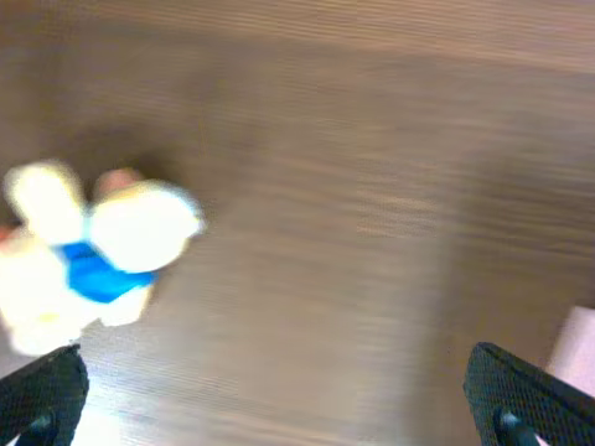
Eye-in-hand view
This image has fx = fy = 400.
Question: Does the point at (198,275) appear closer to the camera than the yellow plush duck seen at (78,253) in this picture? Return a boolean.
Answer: False

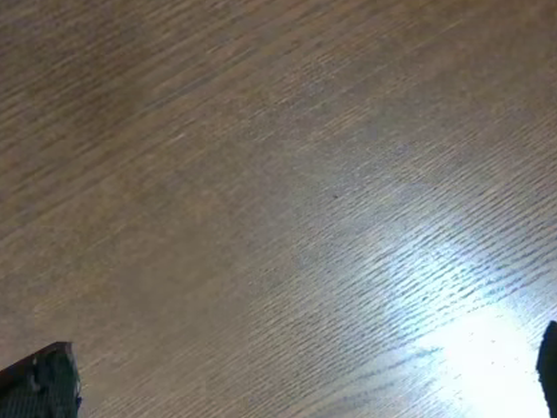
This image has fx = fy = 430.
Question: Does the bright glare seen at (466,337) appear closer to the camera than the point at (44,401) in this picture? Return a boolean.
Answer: False

